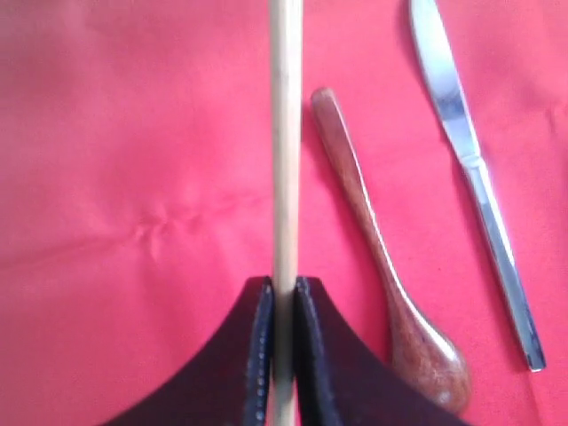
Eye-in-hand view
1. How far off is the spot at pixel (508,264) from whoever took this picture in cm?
about 22.9 cm
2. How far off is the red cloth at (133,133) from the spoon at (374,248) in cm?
about 13.6 cm
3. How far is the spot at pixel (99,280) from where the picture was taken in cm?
about 22.0 cm
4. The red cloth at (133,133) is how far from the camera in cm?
about 22.2 cm
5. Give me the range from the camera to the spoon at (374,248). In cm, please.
about 22.6 cm
